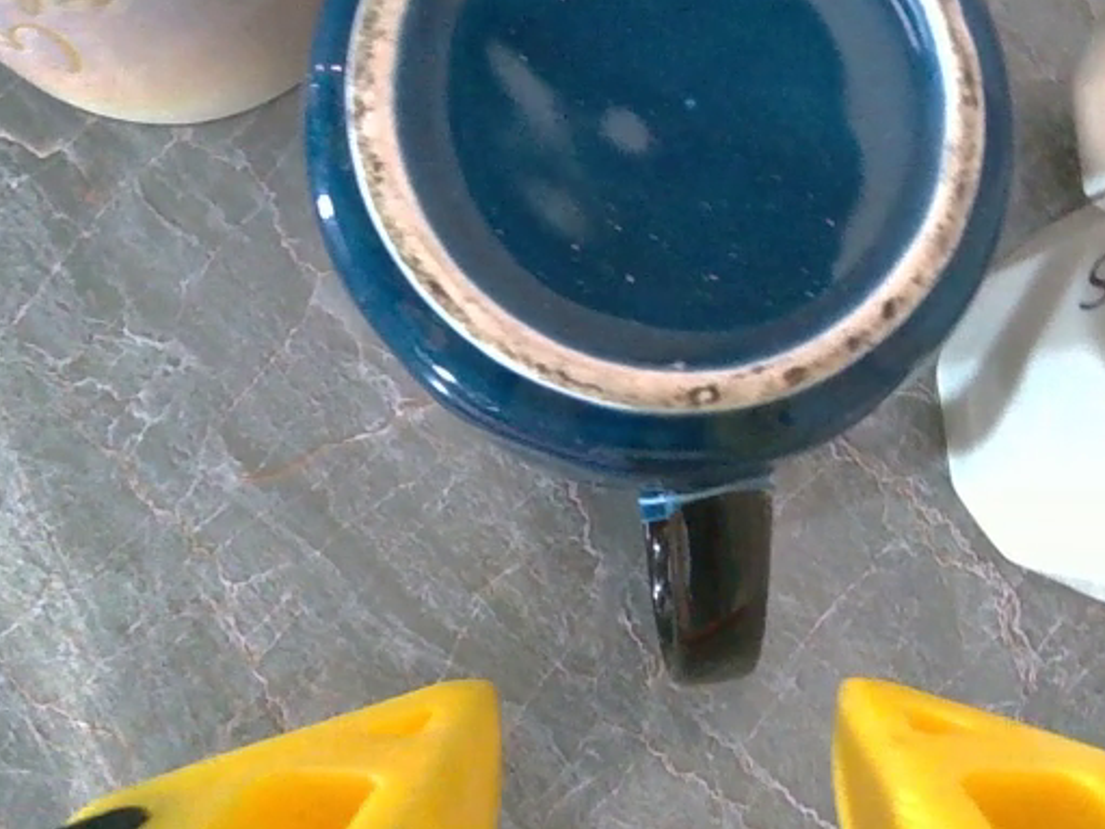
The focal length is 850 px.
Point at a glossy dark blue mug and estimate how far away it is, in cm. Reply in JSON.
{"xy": [660, 154], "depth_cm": 9.3}
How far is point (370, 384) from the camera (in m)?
0.170
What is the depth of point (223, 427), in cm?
16.7
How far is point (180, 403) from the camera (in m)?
0.167
